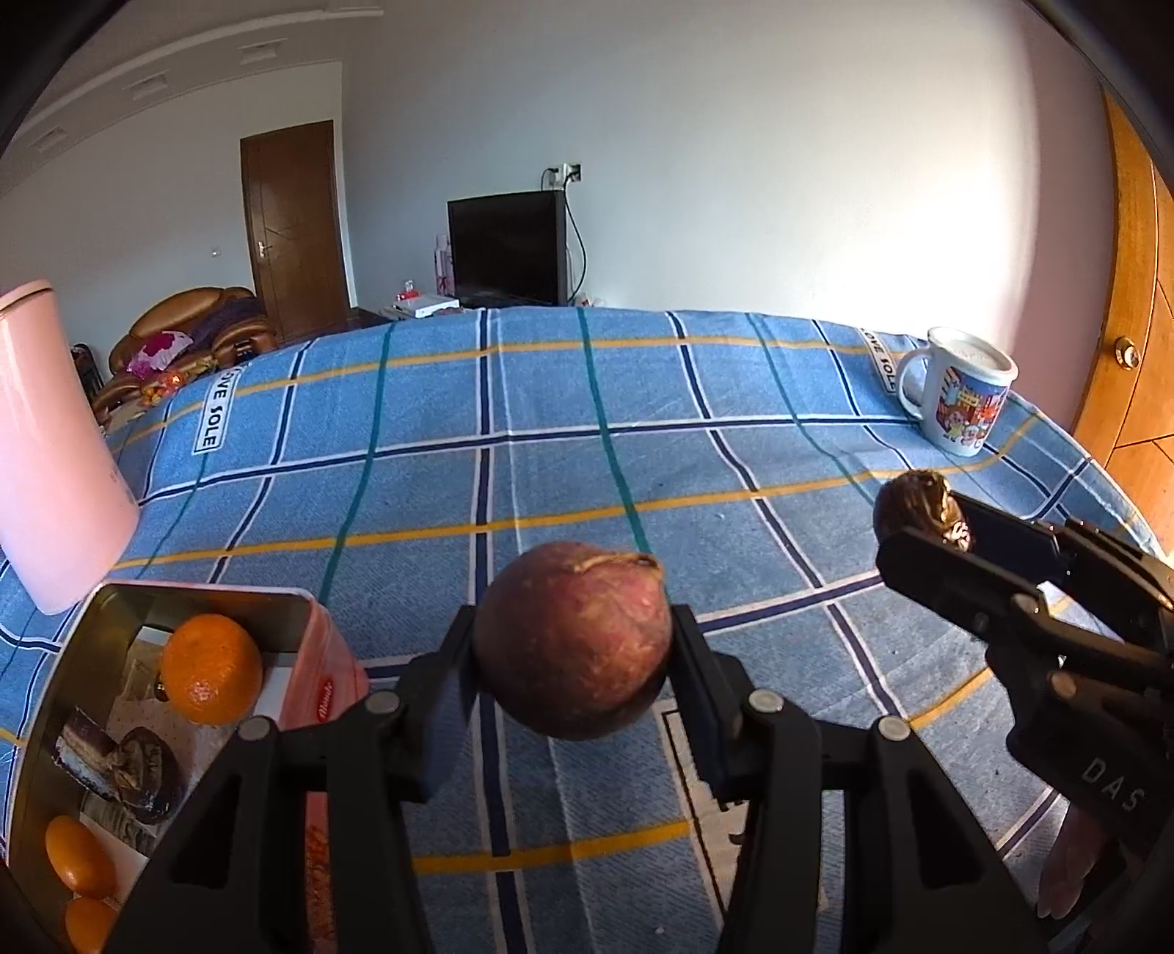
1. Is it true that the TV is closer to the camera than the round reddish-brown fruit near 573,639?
no
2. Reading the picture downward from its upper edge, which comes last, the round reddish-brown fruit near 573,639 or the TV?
the round reddish-brown fruit
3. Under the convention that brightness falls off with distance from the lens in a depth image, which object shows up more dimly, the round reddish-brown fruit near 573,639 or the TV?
the TV
